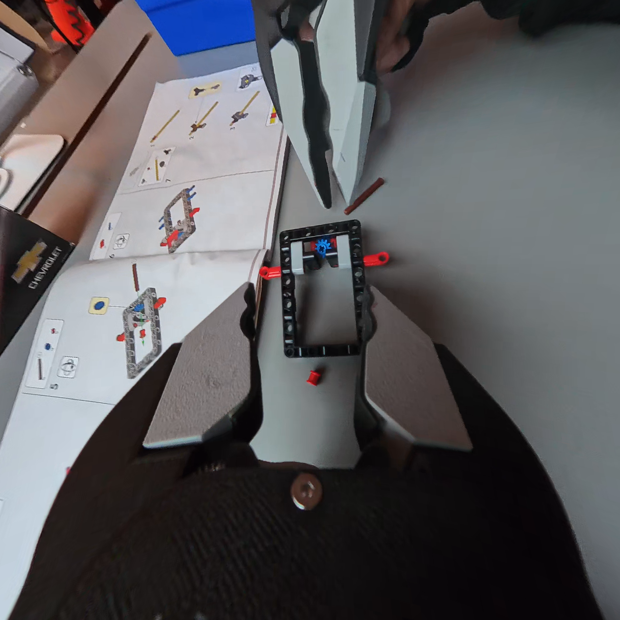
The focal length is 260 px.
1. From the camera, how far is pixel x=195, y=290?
about 20.6 cm
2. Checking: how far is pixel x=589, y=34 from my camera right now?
about 21.2 cm
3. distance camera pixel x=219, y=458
about 6.7 cm
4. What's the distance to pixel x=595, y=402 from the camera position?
about 13.2 cm
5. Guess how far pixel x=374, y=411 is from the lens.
about 6.9 cm
